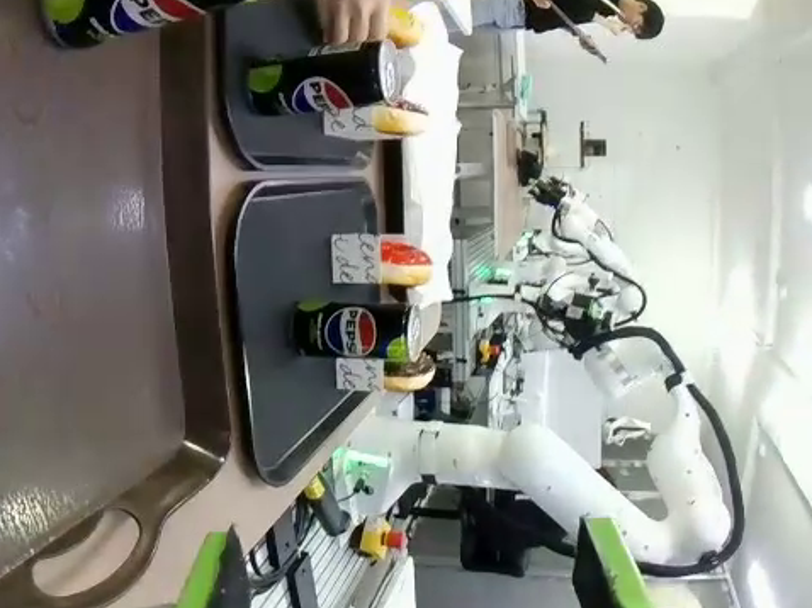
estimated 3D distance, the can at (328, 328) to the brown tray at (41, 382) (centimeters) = 29.0
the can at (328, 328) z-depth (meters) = 0.541
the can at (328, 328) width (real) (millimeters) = 45
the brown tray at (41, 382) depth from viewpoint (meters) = 0.279
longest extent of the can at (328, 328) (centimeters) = 11.6
